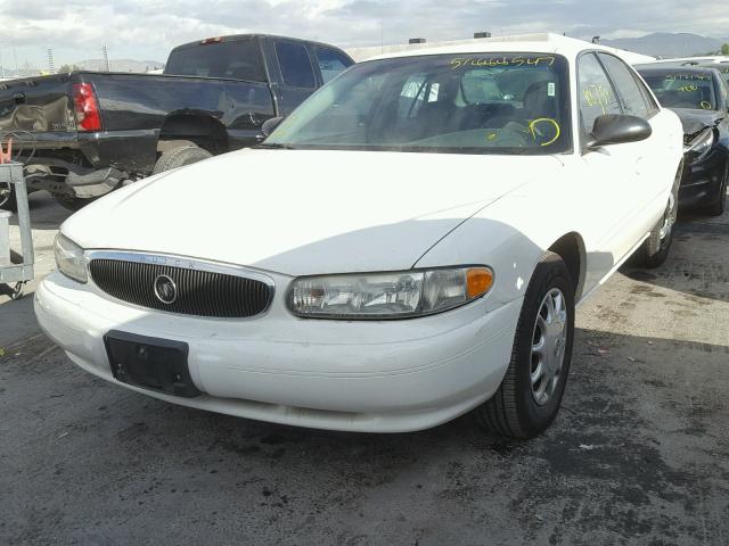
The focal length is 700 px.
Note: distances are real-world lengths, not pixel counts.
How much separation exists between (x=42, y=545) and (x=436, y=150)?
7.37ft

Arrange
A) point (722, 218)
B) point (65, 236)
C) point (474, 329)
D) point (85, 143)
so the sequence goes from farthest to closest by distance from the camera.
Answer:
1. point (722, 218)
2. point (85, 143)
3. point (65, 236)
4. point (474, 329)

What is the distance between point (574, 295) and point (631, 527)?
46.6 inches

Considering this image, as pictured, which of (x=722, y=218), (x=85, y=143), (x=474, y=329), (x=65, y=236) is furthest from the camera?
(x=722, y=218)

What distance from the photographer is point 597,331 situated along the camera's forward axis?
406cm

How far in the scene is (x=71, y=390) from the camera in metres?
3.40

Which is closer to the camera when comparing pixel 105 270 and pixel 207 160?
pixel 105 270

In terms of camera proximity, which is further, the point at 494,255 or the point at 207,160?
the point at 207,160

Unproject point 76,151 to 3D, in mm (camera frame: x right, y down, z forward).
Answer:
(-2476, -1044, 6012)

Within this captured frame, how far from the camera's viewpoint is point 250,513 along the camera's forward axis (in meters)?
2.38

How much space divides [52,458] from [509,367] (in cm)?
182

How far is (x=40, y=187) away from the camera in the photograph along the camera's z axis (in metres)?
6.34

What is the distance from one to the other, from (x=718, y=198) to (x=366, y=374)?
234 inches

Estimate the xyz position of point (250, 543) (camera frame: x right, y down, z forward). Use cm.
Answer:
(-37, 86, 223)

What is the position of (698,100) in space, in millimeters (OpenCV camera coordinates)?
(3734, -1927, 7801)

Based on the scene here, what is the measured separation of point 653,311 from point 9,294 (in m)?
4.40

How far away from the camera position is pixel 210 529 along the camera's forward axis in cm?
230

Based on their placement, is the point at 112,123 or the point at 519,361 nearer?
the point at 519,361

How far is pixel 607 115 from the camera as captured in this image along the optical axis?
3379 millimetres

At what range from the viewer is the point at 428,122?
347 centimetres

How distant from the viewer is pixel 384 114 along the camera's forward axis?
3678 millimetres

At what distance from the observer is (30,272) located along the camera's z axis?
4.71m

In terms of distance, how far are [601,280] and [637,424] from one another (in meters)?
0.95
